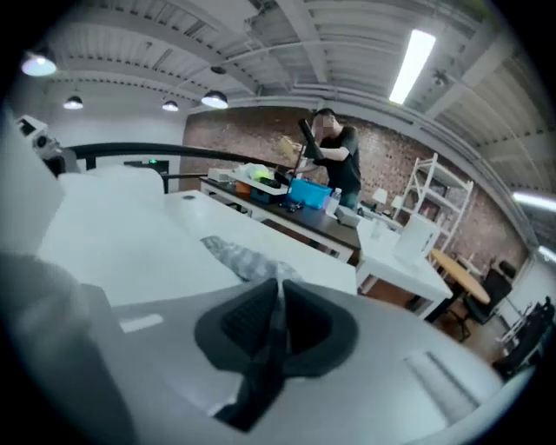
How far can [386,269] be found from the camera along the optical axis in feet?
1.45

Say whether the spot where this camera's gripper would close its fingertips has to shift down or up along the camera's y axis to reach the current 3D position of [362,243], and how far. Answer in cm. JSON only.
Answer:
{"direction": "down", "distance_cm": 8.1}

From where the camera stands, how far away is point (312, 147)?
0.70 m

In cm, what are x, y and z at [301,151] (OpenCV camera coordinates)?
(12.5, -36.1, 68.1)

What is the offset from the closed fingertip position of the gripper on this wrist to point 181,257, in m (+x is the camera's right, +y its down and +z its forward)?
(-0.202, 0.035, 0.128)

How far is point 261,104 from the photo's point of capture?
2.76 meters

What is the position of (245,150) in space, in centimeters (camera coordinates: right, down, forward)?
(-93.1, -180.2, 331.7)

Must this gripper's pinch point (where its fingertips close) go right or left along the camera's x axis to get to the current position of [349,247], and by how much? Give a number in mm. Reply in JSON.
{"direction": "right", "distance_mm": 334}

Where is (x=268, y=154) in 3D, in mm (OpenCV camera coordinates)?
(-259, -1531, 3040)

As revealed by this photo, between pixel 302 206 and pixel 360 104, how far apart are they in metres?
2.76

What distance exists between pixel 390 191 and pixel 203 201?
114.95 inches

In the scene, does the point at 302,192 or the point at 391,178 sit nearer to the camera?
the point at 302,192

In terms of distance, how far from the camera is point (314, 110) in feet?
7.63

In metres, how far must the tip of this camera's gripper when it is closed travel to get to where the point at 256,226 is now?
0.35

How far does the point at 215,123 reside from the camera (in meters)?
3.62

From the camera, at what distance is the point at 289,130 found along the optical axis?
2680 millimetres

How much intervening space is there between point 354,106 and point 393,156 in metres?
1.24

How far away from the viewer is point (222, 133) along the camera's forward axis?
11.716ft

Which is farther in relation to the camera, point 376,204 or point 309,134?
point 376,204

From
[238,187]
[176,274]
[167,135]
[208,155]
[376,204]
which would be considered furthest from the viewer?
[167,135]

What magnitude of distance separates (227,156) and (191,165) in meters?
5.01

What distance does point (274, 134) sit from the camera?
2.86m

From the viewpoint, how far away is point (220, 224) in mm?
396

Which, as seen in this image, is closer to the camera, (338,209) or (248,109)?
(338,209)

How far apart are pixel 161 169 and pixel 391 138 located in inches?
308.85

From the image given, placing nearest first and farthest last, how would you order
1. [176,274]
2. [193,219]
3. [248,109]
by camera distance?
[176,274] → [193,219] → [248,109]

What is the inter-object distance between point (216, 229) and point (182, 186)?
691.6 cm
